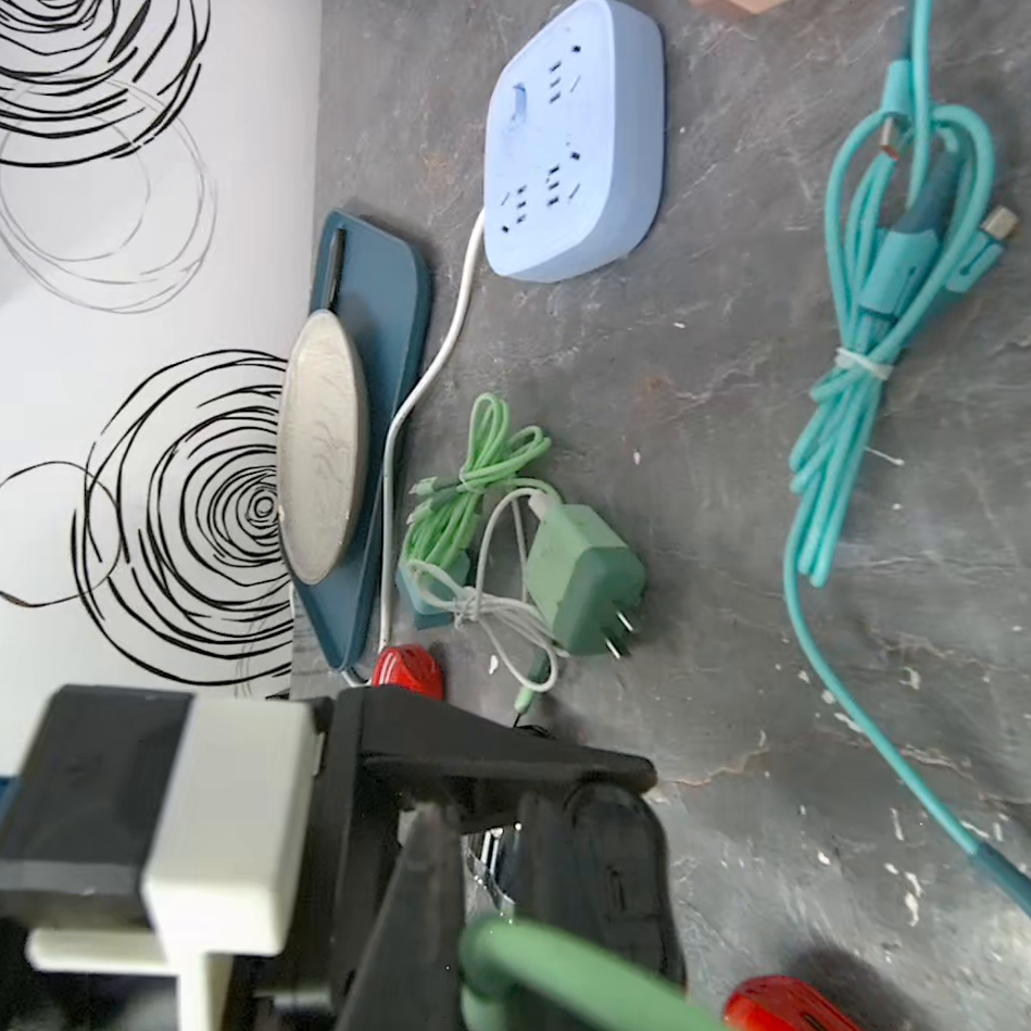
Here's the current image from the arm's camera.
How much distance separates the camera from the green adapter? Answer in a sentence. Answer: From the look of it, the green adapter is 28.4 cm from the camera.
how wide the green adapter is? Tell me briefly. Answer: In reality, the green adapter is 5.1 cm wide.
